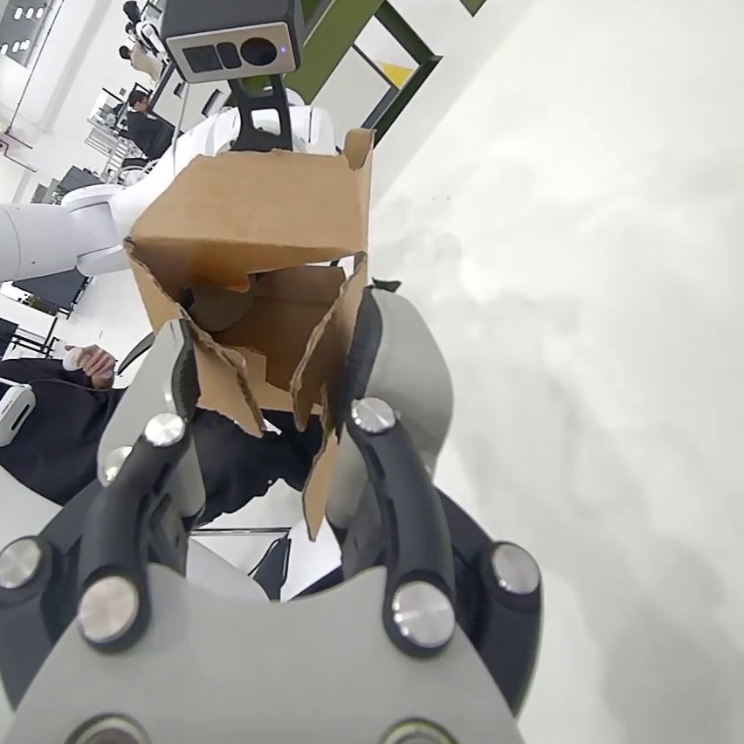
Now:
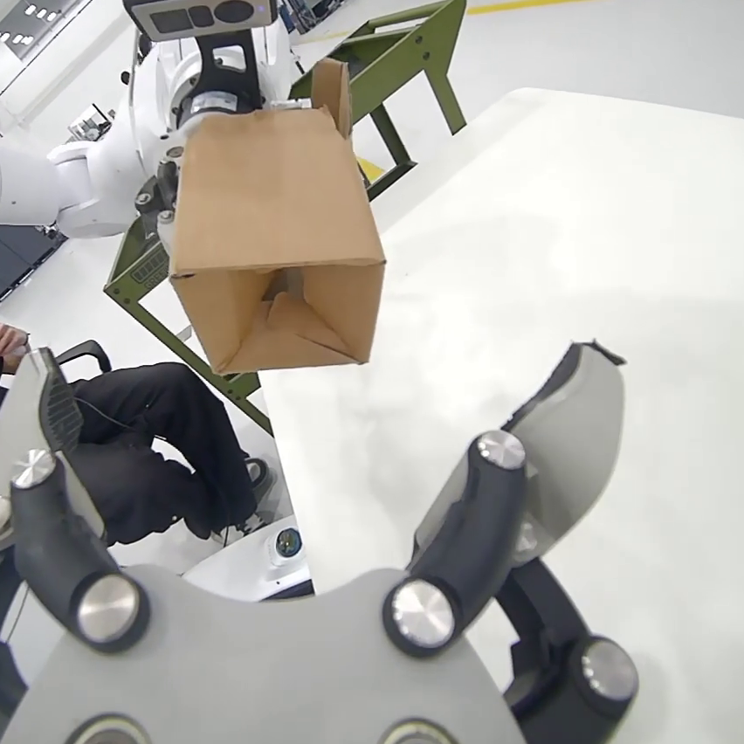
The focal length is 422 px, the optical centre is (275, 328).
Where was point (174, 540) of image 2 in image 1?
[278, 497]
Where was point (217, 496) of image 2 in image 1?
[307, 451]
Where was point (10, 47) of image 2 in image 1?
[12, 57]
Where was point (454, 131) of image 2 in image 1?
[473, 11]
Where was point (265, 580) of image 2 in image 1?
hidden
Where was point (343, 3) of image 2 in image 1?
out of view
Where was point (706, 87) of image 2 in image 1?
out of view
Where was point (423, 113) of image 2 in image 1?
out of view
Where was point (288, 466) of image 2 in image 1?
hidden
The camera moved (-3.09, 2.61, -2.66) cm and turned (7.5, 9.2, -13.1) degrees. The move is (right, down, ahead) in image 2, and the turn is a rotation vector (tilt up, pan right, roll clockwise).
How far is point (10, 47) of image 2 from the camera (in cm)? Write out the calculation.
Match in image 1: (12, 57)
Lens distortion: too large to triangulate
Depth by eye: about 562.8 cm
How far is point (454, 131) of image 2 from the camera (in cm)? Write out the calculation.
Match in image 1: (473, 11)
Lens distortion: too large to triangulate
Depth by eye: about 68.7 cm
